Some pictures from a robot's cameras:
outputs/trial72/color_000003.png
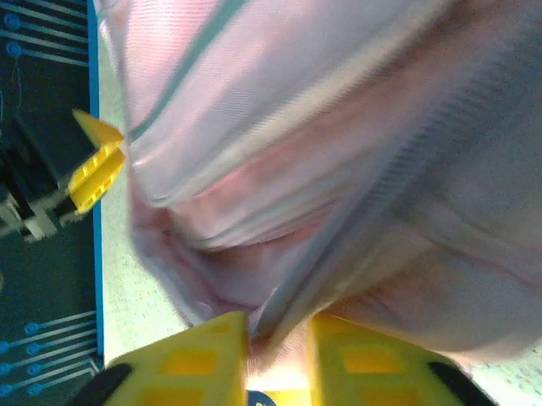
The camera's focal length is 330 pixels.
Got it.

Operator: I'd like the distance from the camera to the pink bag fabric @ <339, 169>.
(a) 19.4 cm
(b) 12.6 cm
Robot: b
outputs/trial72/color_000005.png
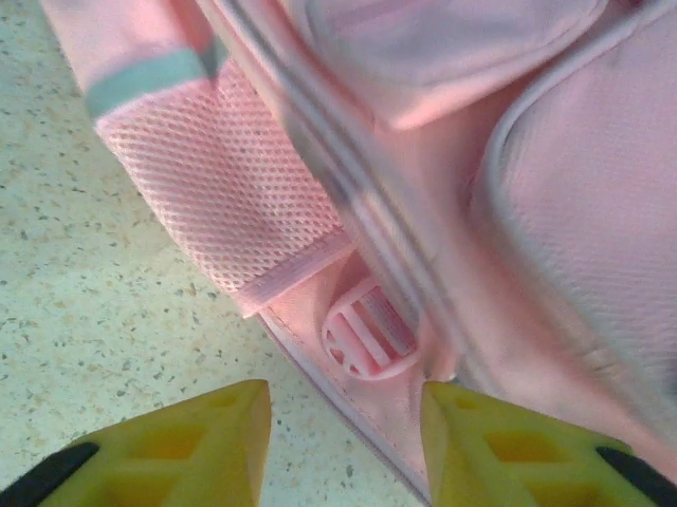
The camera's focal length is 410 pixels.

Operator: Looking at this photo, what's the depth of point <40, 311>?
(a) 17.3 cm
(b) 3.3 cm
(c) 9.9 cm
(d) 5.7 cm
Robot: a
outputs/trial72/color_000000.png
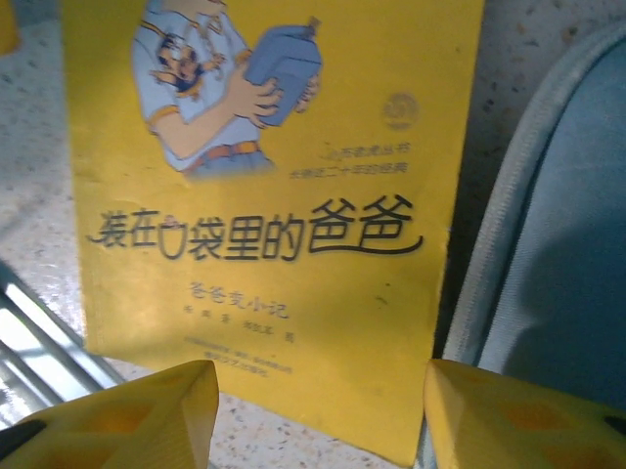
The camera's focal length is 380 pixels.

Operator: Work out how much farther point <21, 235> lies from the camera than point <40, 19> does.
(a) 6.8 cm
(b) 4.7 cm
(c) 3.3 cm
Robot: c
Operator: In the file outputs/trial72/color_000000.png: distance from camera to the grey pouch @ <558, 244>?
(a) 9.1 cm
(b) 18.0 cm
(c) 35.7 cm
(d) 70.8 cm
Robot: a
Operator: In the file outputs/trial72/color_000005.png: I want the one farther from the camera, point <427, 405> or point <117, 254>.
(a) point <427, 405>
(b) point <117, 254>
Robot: b
